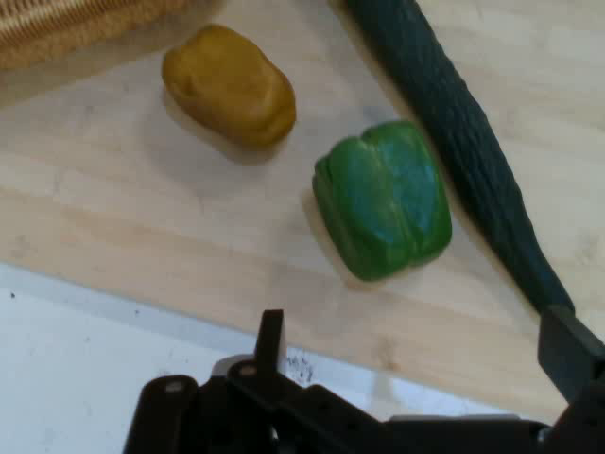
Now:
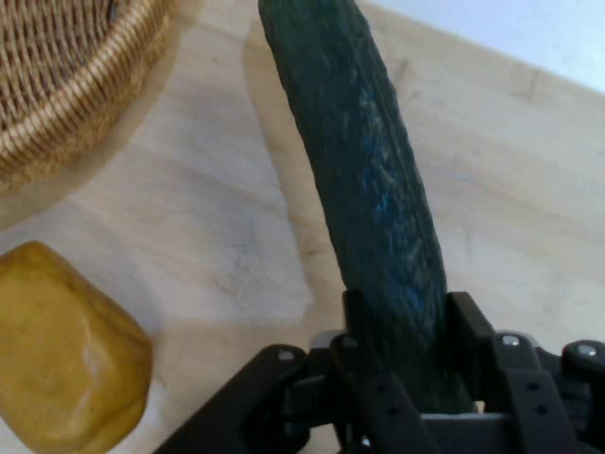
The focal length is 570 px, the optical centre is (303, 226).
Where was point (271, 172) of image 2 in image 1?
out of view
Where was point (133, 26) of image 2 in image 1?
out of view
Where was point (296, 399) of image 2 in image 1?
out of view
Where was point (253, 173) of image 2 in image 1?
out of view
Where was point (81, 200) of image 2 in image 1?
[223, 19]
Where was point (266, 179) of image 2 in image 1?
out of view
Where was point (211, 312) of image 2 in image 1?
[320, 75]
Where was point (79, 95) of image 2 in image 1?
out of view
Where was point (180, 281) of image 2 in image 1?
[296, 59]
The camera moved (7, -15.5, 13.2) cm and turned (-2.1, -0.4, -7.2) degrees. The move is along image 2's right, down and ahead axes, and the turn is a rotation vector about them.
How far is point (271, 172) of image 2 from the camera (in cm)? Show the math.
Match in image 1: out of view, so can't triangulate
Depth ~ 27.3 cm
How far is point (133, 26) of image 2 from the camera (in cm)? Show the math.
Match in image 1: out of view, so can't triangulate
Depth ~ 20.6 cm
